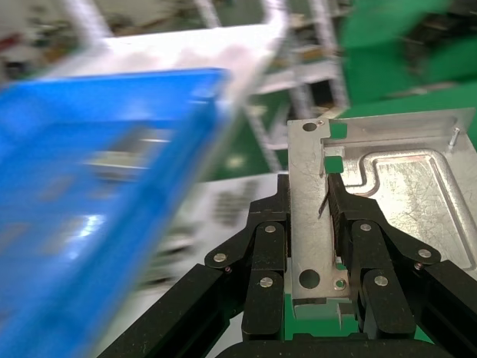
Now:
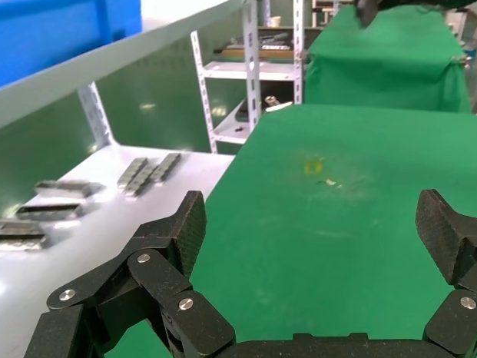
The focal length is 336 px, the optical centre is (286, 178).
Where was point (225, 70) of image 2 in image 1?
[268, 84]
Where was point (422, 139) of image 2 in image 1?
out of view
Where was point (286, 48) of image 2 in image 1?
[317, 47]
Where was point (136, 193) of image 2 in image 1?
[230, 225]
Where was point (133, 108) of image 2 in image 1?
hidden
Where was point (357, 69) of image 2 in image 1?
[393, 50]
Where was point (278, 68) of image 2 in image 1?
[313, 69]
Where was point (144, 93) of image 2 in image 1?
hidden
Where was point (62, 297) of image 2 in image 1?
on the gripper
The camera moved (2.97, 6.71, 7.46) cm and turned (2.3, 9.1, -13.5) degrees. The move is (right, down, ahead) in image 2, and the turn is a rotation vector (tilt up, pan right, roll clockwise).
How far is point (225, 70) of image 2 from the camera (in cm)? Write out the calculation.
Same point in image 1: (268, 84)
Lens distortion: small
With the camera's turn undone = (268, 84) rotated by (-2.3, -9.1, 13.5) degrees = (236, 89)
Shift in y = 89 − 70 = 19 px
Pixels from centre = 89 − 178 = -89 px
Depth = (focal length × move down − pixels from centre × move ahead) / shift = (336 × 6.71 − (-89) × 7.46) / 19 = (2254.56 − (-663.94)) / 19 = 2918.5 / 19 = 153.6 cm
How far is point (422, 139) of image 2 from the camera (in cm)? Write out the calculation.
Same point in image 1: out of view, so can't triangulate
Depth ≈ 71.6 cm
